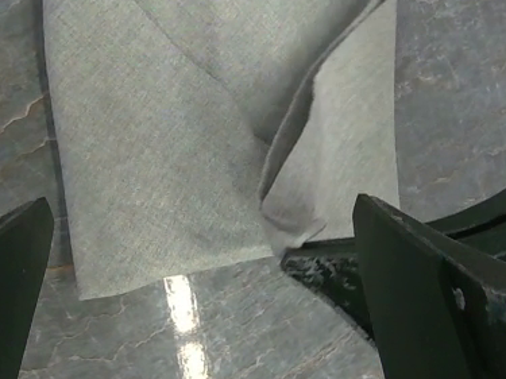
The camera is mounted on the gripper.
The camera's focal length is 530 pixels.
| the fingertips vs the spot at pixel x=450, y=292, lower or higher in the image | higher |
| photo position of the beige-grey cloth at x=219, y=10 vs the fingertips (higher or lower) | higher |
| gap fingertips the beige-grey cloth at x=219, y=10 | 0.234 m |
